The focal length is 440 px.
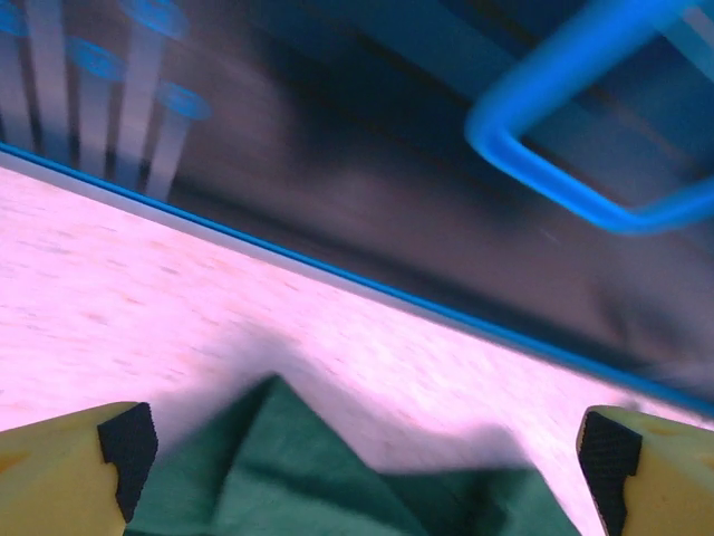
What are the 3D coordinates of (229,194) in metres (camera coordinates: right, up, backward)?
(-0.076, 0.043, -0.257)

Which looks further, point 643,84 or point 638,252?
point 638,252

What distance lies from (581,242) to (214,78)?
0.714 feet

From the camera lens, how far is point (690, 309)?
1.033 ft

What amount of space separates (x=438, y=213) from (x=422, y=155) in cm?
4.8

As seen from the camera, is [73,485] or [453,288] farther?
[453,288]

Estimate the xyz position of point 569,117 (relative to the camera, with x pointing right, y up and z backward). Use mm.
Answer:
(88, 62, -178)

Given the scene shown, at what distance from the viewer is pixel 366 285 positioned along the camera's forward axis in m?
0.330

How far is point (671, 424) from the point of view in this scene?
7.8 cm

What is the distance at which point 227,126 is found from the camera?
208 millimetres

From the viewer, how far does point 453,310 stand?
364mm

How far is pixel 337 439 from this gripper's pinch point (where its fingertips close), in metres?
0.155

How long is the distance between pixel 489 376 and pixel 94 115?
32.3 centimetres

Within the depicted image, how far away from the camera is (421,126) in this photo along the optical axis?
19.4 cm

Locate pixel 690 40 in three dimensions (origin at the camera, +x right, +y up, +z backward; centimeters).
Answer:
(11.2, 7.6, -14.5)

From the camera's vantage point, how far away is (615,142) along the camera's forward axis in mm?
187

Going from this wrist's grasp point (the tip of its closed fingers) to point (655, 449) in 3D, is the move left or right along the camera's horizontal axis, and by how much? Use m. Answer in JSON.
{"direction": "right", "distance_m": 0.047}

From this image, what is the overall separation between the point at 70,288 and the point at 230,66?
146 millimetres

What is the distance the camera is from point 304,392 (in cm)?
27.4

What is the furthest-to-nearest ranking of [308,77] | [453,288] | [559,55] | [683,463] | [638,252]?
[453,288], [638,252], [308,77], [559,55], [683,463]

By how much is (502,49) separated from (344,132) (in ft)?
0.251

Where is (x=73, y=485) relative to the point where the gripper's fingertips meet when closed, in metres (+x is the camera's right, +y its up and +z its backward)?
(-0.048, -0.001, 0.023)

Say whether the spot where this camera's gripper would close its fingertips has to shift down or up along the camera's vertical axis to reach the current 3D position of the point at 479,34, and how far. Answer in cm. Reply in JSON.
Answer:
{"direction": "up", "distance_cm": 11.7}

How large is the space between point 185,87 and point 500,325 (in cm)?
30.9

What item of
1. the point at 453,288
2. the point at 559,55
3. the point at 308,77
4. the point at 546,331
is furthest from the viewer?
the point at 546,331

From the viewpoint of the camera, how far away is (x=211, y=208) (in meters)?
0.273

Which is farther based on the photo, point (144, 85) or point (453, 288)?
point (453, 288)
